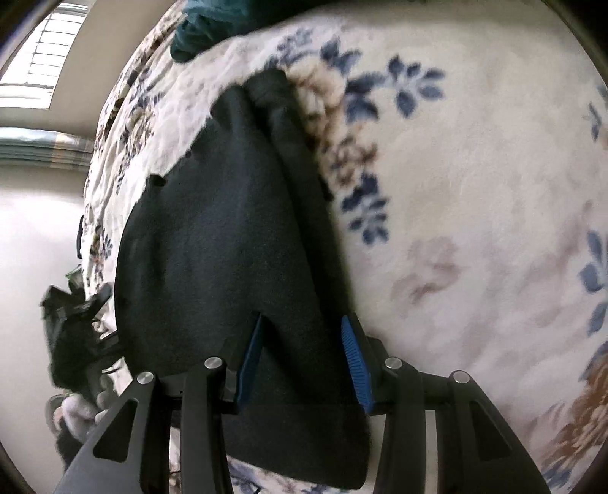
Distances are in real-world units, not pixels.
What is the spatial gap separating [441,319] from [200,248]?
182 millimetres

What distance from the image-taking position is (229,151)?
0.174 m

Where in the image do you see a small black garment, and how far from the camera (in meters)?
(227,236), 0.159 meters

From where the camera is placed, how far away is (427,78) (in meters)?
0.116

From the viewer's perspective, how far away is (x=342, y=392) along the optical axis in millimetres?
132

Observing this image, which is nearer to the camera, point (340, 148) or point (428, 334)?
point (428, 334)

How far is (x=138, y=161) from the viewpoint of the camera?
347 mm

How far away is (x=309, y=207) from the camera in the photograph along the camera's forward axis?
153 millimetres

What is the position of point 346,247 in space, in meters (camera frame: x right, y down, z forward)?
(0.029, -0.006, 0.155)

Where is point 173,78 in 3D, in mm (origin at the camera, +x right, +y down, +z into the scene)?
(-249, -344, 302)

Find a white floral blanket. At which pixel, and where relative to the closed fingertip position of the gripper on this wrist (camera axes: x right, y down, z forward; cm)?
(474, 189), offset (10.4, -7.7, -1.9)

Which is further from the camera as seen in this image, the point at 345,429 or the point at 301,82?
the point at 301,82

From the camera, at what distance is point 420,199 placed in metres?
0.129

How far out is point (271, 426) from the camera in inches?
5.25

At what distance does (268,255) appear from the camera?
0.142 meters

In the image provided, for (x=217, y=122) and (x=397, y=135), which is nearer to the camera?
(x=397, y=135)

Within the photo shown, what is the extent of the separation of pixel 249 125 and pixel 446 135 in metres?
0.146

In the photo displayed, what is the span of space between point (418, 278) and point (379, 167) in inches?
2.99

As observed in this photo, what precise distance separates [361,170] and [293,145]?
0.169 ft
